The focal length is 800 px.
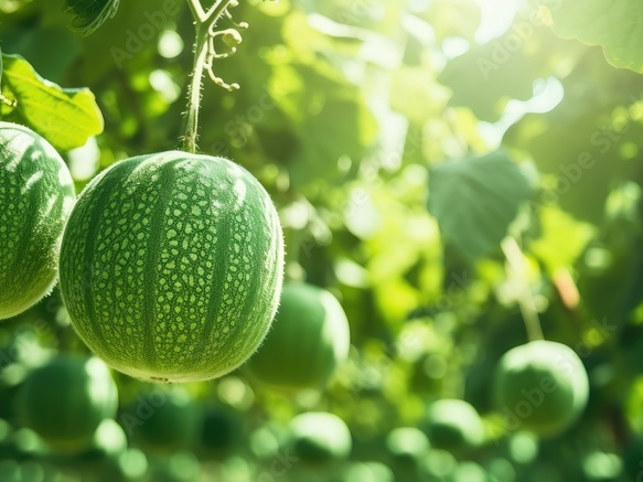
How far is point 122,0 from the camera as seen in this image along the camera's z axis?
293cm

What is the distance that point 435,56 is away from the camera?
396 centimetres

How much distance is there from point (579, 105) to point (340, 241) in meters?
1.34

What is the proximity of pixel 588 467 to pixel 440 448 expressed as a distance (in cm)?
173

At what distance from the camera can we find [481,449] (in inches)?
240

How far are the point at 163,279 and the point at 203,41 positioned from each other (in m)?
0.43

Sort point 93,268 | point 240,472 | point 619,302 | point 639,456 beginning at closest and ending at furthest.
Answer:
point 93,268 → point 619,302 → point 639,456 → point 240,472

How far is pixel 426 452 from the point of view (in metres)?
7.04

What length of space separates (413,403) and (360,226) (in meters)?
4.46

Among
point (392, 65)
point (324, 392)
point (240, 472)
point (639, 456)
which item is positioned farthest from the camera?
point (240, 472)

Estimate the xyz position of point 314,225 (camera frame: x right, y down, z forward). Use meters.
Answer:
(-0.03, -0.07, 3.68)

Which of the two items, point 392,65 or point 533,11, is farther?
point 392,65

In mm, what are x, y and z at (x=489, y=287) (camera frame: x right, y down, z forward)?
(1129, 313, 5476)

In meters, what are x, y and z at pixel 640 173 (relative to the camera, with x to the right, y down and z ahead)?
(1.57, -0.33, 4.05)

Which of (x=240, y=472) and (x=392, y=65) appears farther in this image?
(x=240, y=472)

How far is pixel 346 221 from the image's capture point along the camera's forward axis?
4.12m

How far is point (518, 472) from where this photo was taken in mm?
8338

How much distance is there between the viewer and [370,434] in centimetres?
1029

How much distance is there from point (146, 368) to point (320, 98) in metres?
2.20

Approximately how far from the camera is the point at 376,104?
345 centimetres

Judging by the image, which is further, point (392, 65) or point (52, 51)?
point (392, 65)

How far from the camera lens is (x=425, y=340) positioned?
7.16m

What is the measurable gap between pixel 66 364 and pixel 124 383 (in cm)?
127
